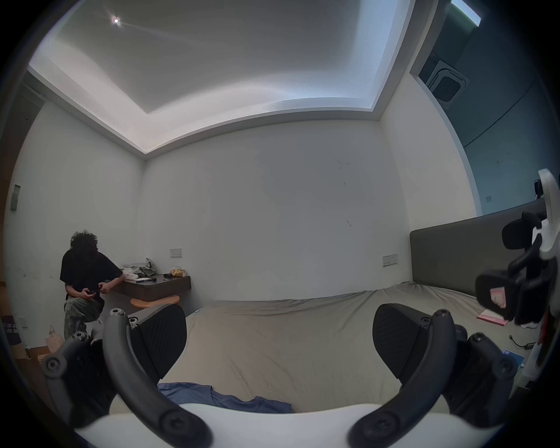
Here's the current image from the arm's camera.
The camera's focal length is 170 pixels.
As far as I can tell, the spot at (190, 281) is 1.5 meters from the camera.
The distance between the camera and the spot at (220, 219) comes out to 1.6 meters.
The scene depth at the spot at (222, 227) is 1.6 meters.
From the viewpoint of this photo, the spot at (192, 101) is 1.4 meters away.
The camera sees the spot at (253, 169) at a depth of 1.6 meters.
